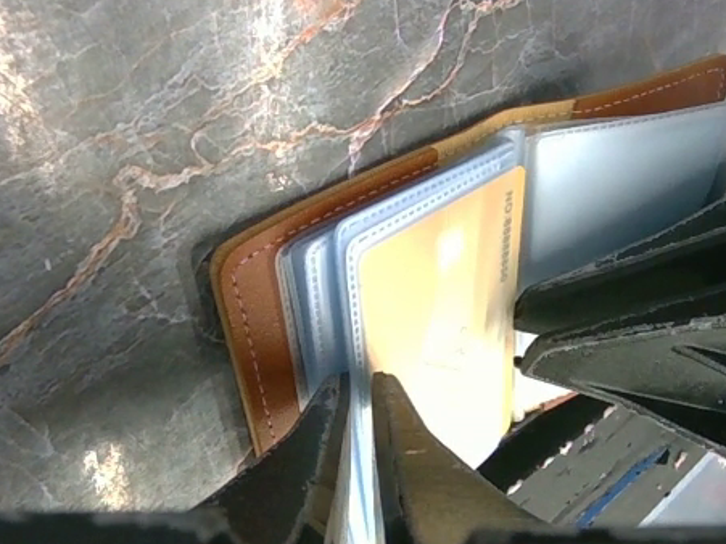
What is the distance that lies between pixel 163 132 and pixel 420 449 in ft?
0.208

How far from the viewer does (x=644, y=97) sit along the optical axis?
7.73 inches

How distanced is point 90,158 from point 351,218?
0.048 m

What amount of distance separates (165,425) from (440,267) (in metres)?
0.067

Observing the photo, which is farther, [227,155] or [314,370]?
[314,370]

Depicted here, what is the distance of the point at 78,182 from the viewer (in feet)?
0.345

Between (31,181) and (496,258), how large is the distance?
0.347 feet

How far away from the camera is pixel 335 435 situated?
107 millimetres

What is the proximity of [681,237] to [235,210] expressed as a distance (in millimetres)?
111

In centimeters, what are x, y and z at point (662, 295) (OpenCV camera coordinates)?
(7.5, 0.6, 17.3)

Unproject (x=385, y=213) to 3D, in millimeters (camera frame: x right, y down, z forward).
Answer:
(4, -11, 139)

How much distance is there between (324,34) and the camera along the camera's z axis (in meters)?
0.126

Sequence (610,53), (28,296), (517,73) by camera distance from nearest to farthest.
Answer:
(28,296)
(517,73)
(610,53)

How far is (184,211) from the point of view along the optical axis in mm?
119

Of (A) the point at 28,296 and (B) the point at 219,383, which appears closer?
(A) the point at 28,296

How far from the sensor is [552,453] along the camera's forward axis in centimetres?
26.7

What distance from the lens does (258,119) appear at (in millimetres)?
123

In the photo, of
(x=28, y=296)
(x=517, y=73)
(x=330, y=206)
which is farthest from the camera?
(x=517, y=73)

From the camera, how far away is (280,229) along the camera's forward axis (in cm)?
13.1

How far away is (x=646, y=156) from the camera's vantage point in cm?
18.7

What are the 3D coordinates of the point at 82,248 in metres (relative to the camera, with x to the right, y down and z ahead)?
(-0.044, -0.004, 0.109)

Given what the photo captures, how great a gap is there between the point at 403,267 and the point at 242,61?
2.11 inches

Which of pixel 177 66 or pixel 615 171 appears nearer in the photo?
pixel 177 66
